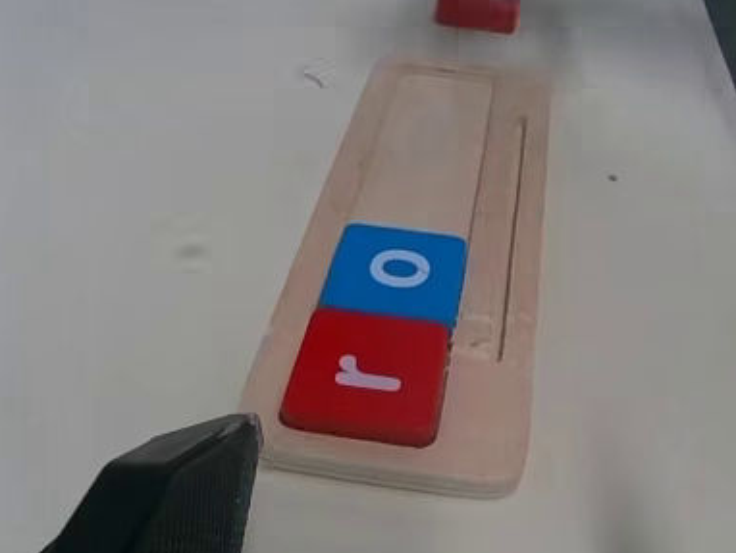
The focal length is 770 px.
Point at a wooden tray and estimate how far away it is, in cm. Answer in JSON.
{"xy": [444, 153], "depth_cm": 20.5}
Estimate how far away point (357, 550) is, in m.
0.128
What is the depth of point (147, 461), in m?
0.077
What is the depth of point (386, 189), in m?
0.191
